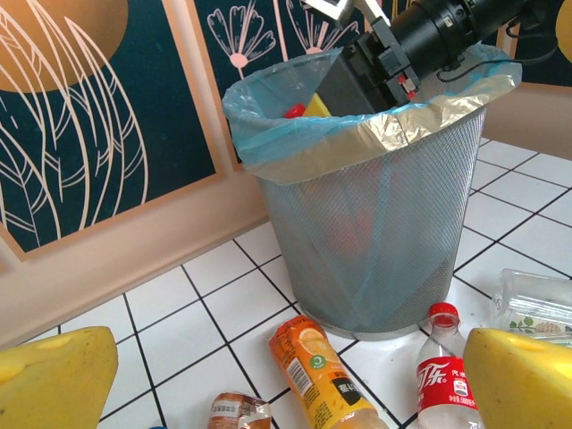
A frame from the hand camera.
Q1. If you ran np.fliplr on the photo, which side would the Coke bottle at pixel <445, 401> appear on, left or right?
A1. left

Q2. In a mirror-image copy of the picture, is the Coke bottle at pixel <445, 401> farther left than the orange bottle at pixel <334, 404>?
A2. yes

